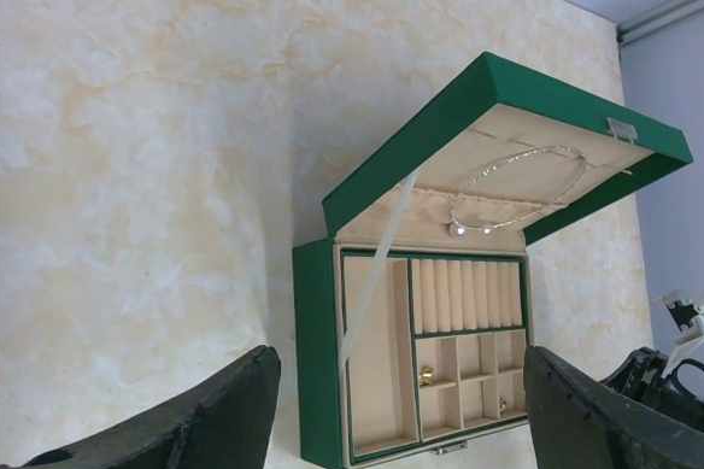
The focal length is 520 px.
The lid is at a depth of 0.317 meters.
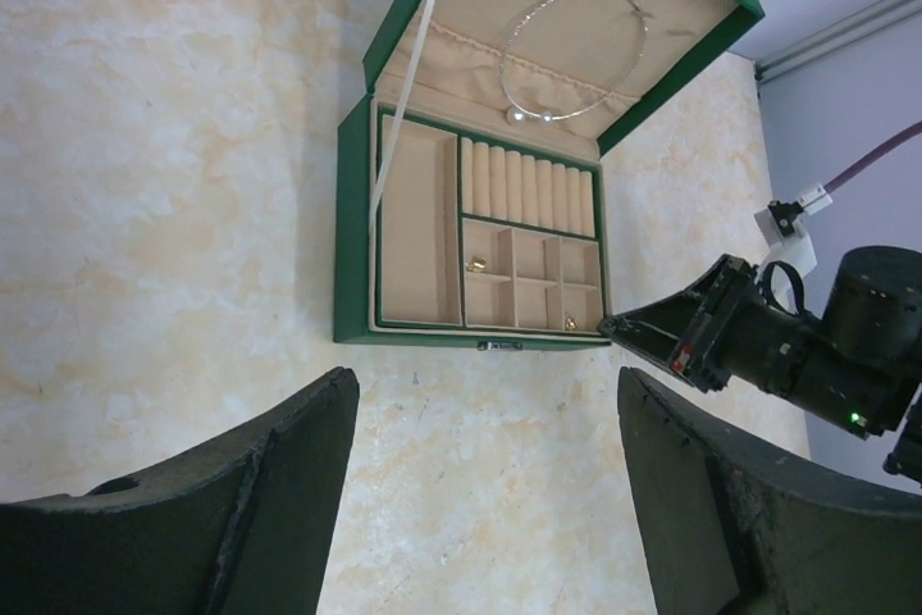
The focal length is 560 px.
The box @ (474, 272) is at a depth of 0.426 meters.
